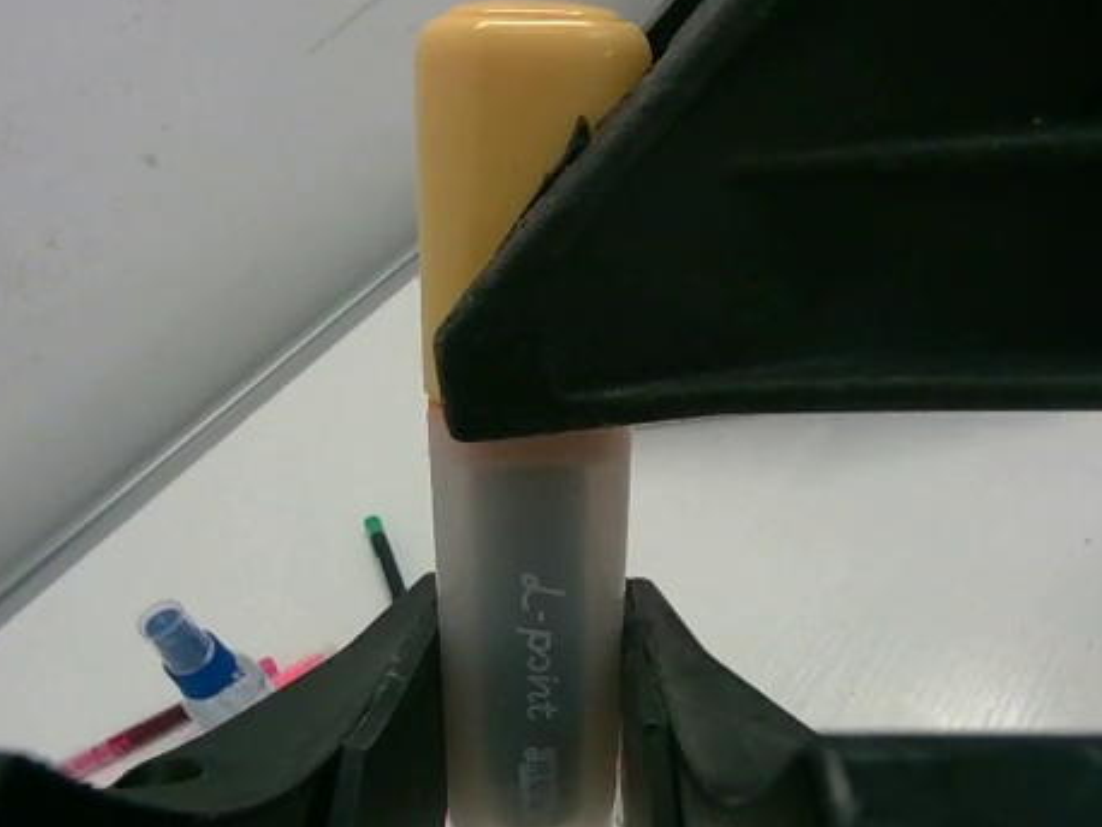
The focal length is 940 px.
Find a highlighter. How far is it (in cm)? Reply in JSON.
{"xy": [520, 78], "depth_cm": 9.0}
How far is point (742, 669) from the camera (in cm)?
42.3
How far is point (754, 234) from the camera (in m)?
0.09
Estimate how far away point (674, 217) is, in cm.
8.5
